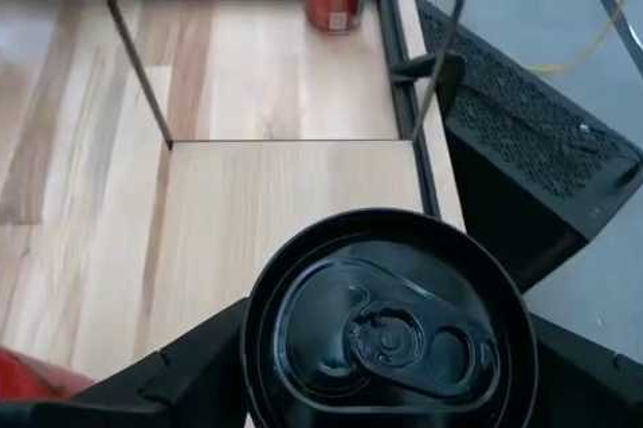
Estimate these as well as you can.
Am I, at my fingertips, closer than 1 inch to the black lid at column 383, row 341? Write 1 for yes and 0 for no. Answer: 0
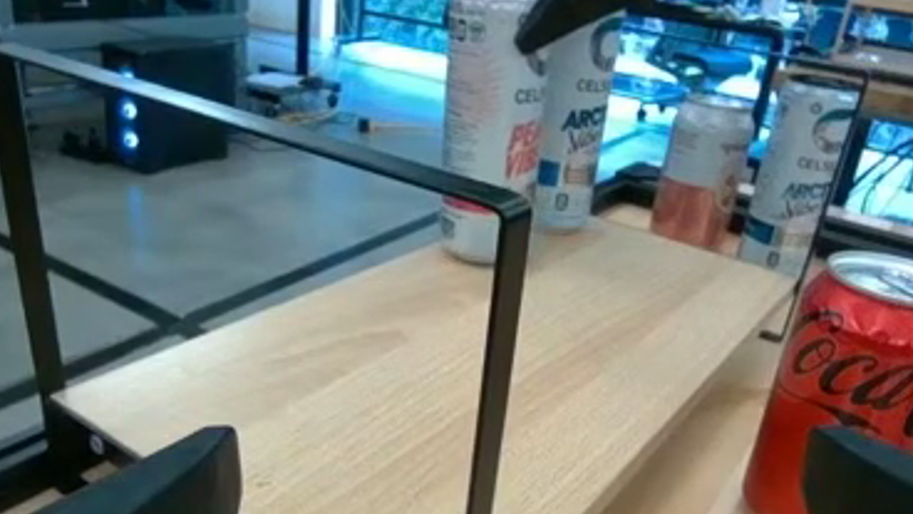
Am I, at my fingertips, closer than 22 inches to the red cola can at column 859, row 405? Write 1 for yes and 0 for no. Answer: 1
